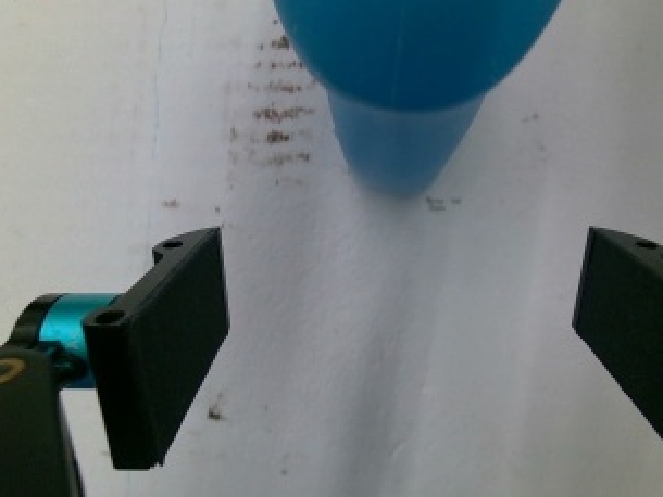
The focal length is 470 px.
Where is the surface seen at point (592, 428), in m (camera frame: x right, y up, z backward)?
(0.120, -0.083, -0.208)

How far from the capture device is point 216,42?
0.230 m

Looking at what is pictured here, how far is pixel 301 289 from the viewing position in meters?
0.225

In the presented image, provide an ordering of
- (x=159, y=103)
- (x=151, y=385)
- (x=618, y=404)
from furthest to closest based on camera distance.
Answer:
(x=159, y=103) → (x=618, y=404) → (x=151, y=385)

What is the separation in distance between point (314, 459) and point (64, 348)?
6.75 inches

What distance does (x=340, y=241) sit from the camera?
22.2cm

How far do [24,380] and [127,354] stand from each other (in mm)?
13

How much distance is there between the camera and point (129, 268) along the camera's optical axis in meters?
0.235

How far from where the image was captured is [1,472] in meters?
0.051

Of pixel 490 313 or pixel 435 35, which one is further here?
pixel 490 313

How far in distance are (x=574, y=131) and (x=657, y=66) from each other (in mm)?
47

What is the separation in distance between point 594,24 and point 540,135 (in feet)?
0.186

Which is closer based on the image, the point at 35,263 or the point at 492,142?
the point at 492,142

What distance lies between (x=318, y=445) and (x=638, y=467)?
14.7 centimetres

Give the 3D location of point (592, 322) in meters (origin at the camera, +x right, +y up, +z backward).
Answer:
(0.057, -0.016, -0.099)

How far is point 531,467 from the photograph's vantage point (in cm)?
21.2

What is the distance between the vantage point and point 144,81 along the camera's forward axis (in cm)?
23.4

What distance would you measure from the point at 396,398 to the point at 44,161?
207mm

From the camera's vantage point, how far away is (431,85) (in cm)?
9.2

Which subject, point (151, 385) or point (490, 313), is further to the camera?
point (490, 313)

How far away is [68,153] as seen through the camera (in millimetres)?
239

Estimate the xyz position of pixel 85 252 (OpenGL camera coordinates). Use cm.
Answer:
(-12.0, -0.2, -23.8)

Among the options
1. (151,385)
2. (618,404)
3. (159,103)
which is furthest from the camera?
(159,103)
